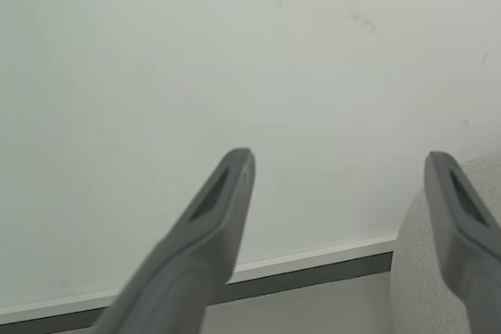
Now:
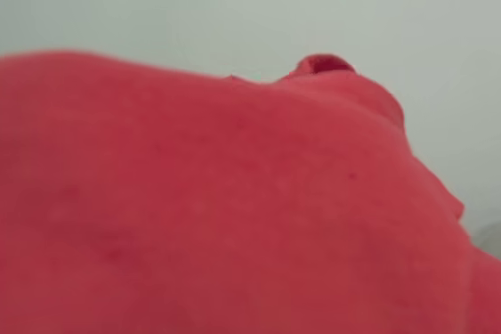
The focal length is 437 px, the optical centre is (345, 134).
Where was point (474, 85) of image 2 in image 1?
[362, 41]
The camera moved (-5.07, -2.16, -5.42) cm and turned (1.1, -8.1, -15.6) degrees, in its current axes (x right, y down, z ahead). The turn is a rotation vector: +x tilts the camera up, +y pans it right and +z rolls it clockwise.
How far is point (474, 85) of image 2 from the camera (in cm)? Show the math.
In image 1: (362, 41)
Lens distortion: small
Corrected for the turn = (362, 41) rotated by (-1.1, 8.1, 15.6) degrees = (448, 64)
Disparity in x = 448 - 474 = -26 px
Pixels from centre = 448 - 345 = 103 px
Depth = (focal length × move right - pixels from centre × move ahead) / disparity = (437 × (-5.07) - 103 × (-5.42)) / (-26) = (-2215.59 - (-558.26)) / (-26) = -1657.33 / (-26) = 63.7 cm
